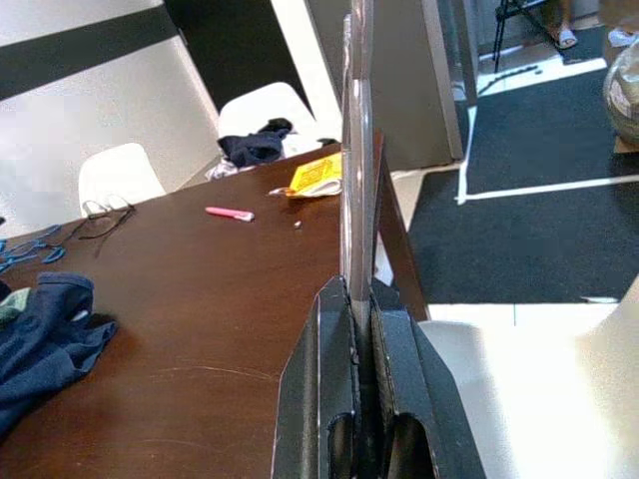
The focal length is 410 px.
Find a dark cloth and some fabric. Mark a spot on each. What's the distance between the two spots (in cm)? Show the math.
Dark cloth: pixel (258, 149), depth ≈ 105.1 cm
Fabric: pixel (14, 303), depth ≈ 47.5 cm
Gap in the image plane ≈ 36.6 cm
Depth gap = 105.1 - 47.5 = 57.6 cm
Straight-line distance = sqrt(gap in the image plane^2 + depth gap^2) = sqrt(36.6^2 + 57.6^2) = 68.2 cm
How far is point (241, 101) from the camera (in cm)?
122.6
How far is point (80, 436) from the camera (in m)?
0.352
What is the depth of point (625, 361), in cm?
44.0
